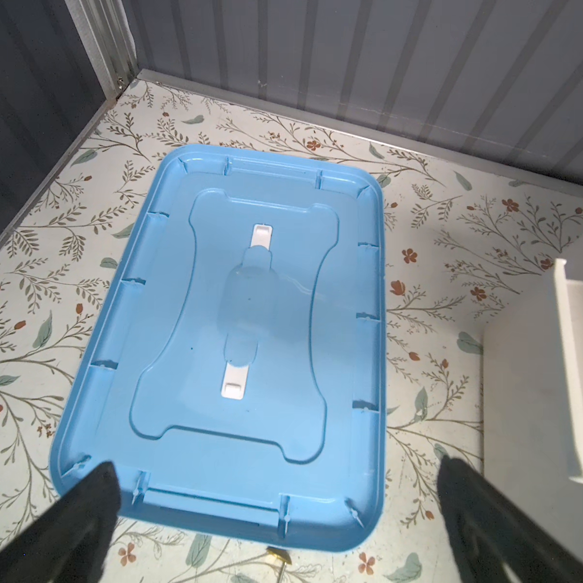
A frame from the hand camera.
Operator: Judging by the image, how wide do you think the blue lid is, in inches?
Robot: Roughly 9.9 in.
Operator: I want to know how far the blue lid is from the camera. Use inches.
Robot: The camera is 10.5 in from the blue lid.
